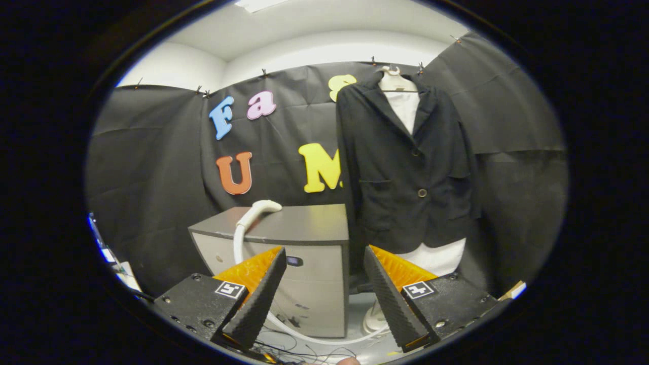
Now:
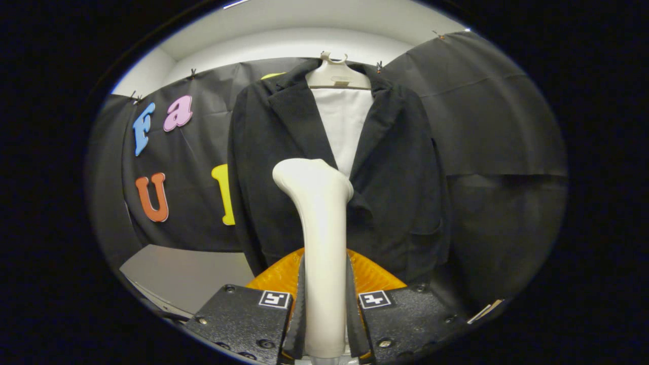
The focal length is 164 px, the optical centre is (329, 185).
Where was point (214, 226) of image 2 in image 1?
[294, 194]
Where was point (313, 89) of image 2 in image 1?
[385, 92]
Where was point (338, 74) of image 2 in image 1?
[397, 83]
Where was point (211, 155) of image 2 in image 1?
[297, 137]
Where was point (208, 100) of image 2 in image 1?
[287, 95]
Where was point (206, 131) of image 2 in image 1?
[290, 119]
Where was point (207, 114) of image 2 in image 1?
[290, 106]
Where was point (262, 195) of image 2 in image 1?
[366, 147]
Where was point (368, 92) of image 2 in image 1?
[416, 94]
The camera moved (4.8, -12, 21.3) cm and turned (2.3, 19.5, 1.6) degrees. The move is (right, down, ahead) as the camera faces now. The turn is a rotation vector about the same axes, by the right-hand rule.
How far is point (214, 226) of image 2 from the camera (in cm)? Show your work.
Match in image 1: (294, 194)
Lens distortion: too large to triangulate
Depth: about 61.3 cm
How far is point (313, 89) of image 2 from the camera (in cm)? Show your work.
Match in image 1: (385, 92)
Lens distortion: too large to triangulate
Depth: about 24.4 cm
